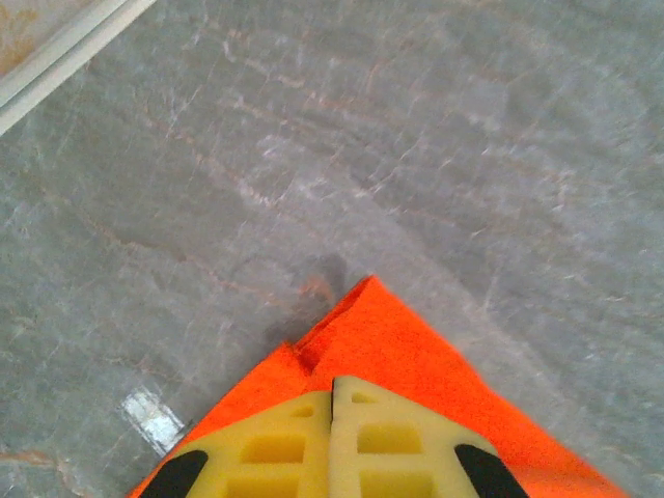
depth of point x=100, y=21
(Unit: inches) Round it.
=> 9 inches.
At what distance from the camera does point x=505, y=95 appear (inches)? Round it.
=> 9 inches.
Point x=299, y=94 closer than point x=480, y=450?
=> No.
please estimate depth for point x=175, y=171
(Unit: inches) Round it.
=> 8 inches.
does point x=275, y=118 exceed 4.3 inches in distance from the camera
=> Yes.
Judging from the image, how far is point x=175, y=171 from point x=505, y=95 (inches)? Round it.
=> 7 inches.
